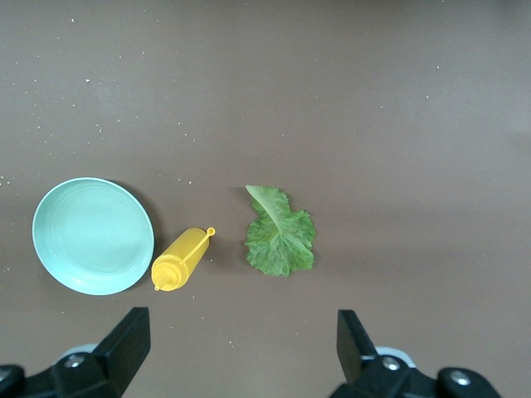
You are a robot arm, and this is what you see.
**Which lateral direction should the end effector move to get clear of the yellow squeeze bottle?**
right

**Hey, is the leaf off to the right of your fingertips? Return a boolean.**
true

